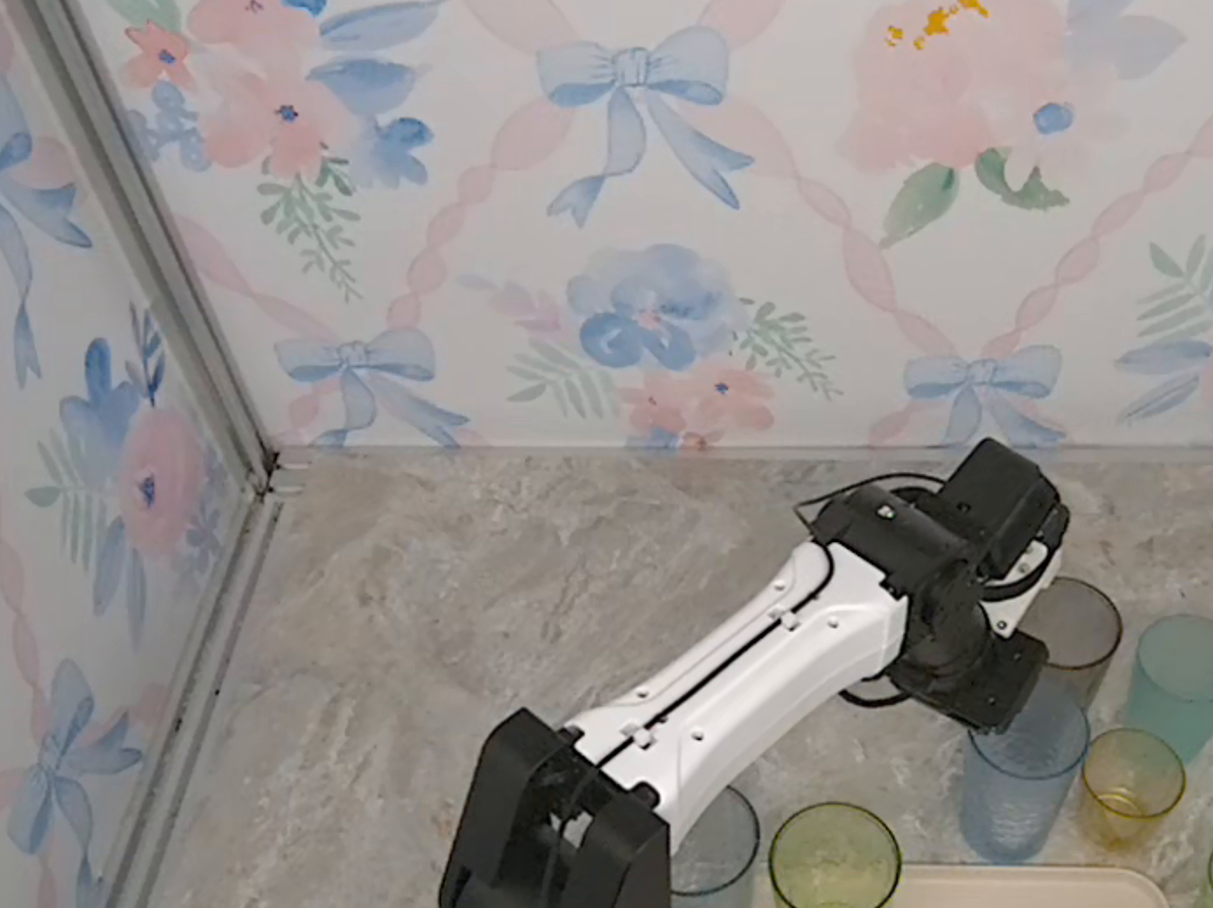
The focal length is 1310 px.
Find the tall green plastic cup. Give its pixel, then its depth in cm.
(846, 858), 80.8 cm
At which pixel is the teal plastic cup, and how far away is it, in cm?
(1189, 667), 97.0 cm
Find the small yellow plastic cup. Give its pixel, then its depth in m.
(1131, 777), 1.002 m
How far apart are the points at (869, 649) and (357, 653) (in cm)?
61.2
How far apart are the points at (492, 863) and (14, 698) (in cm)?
54.4
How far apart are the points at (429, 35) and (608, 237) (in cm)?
20.5
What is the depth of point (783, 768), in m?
1.035
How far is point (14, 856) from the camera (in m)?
0.908
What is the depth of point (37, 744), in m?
0.931
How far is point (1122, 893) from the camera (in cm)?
95.7
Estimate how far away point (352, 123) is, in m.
1.023
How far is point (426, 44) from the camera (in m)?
0.976
